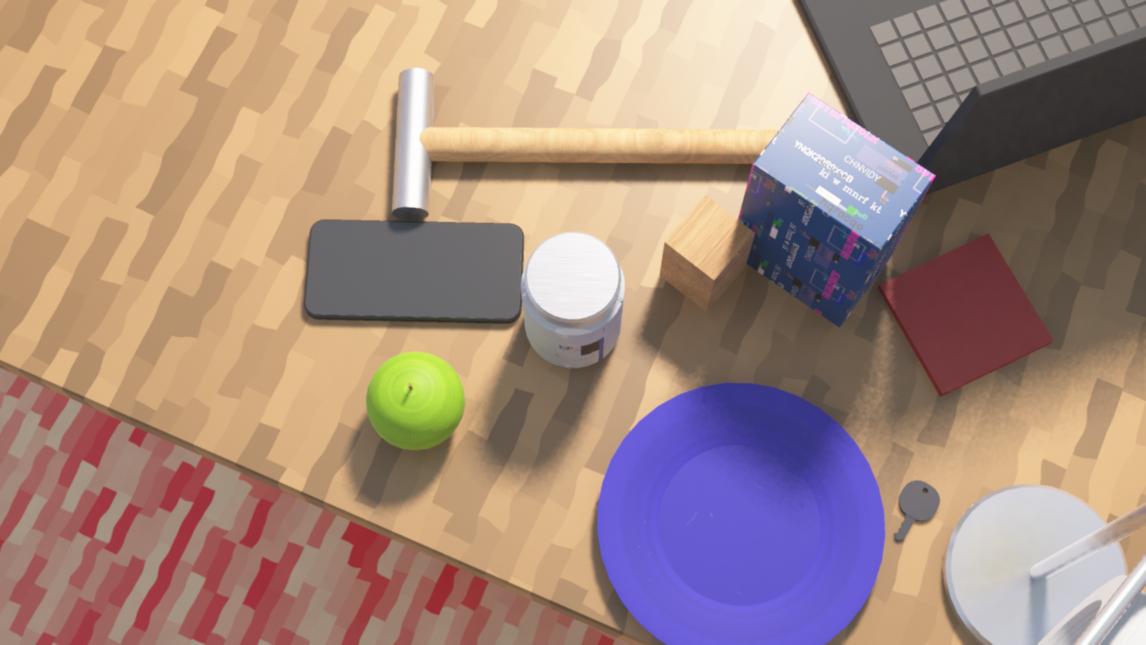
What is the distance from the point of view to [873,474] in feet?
3.439

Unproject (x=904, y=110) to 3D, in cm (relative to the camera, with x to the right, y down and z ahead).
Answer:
(24.5, -15.7, 113.6)

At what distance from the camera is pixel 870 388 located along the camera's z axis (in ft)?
3.550

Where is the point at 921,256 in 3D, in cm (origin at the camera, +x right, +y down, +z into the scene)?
(25.3, -4.8, 111.3)

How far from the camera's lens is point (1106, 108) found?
107.0cm

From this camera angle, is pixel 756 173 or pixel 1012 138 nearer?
pixel 756 173

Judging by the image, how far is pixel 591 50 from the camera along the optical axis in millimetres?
1165

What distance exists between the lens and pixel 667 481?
1057 millimetres

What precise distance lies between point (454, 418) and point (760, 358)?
8.82 inches

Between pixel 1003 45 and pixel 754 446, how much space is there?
36.4 cm

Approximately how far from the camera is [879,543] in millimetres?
1033

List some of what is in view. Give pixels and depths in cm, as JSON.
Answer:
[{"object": "box", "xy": [828, 208], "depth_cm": 95.6}, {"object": "hammer", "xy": [539, 145], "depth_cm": 111.4}]

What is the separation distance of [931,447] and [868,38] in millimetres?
314

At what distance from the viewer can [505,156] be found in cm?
111.9

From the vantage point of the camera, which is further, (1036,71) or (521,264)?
(521,264)

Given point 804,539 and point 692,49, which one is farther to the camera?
point 692,49

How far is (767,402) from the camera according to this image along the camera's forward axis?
106.6 cm

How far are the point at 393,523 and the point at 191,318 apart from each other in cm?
21.1
